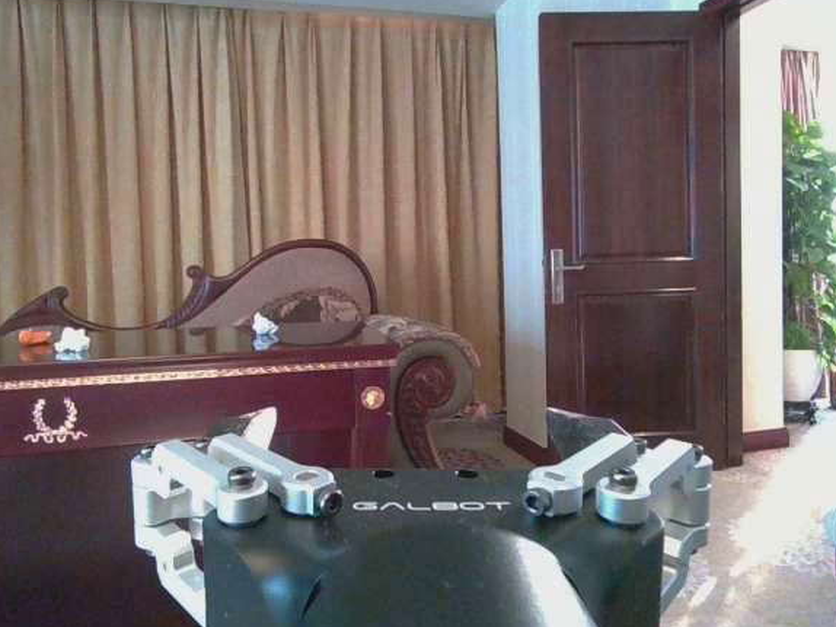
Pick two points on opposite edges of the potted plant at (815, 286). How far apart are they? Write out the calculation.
Physical span ≈ 147.5 cm
Edge pixels: (814, 122), (817, 389)
Apparent span = √((817 − 814)² + (389 − 122)²) = 267 px
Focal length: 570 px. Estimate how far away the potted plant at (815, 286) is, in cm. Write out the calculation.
Depth = focal length × physical span ÷ apparent span = 570 × 147.5 ÷ 267 = 314.9 cm
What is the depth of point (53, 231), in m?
2.83
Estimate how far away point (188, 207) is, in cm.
296.8
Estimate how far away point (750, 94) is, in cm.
260.3
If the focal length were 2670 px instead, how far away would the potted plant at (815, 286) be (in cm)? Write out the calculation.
Depth = focal length × physical span ÷ apparent span = 2670 × 147.5 ÷ 267 = 1475.0 cm
